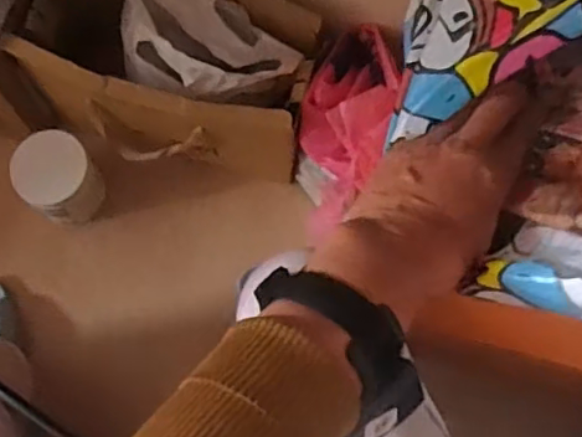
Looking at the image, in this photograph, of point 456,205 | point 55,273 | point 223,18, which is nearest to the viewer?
point 456,205

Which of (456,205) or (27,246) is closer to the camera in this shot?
(456,205)

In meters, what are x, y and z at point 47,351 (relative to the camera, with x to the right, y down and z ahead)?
(-0.336, 0.182, 0.989)

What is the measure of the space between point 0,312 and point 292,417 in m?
0.804

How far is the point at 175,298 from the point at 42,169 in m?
0.270

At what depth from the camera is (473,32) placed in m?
0.417

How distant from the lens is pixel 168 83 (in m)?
0.812

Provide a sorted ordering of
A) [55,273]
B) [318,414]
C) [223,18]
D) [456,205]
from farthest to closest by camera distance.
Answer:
1. [55,273]
2. [223,18]
3. [456,205]
4. [318,414]

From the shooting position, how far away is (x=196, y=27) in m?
0.859

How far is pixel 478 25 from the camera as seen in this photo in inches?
16.33

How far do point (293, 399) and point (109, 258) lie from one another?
78.2 centimetres

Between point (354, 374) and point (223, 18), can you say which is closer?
point (354, 374)

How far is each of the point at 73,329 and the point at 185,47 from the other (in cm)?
43.1

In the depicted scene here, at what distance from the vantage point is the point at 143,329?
1020 millimetres

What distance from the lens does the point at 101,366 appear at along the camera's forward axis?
99.6 cm

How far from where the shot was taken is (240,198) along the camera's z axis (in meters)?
1.091

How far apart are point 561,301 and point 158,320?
0.739 metres

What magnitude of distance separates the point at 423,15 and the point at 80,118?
0.663m

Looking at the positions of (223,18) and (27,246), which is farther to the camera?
(27,246)

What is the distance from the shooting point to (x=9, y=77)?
871mm

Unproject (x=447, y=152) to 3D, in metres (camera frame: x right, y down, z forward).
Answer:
(0.091, -0.039, 0.421)

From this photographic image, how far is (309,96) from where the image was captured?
0.828 metres

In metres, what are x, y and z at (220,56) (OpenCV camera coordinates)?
(-0.088, -0.200, 0.863)
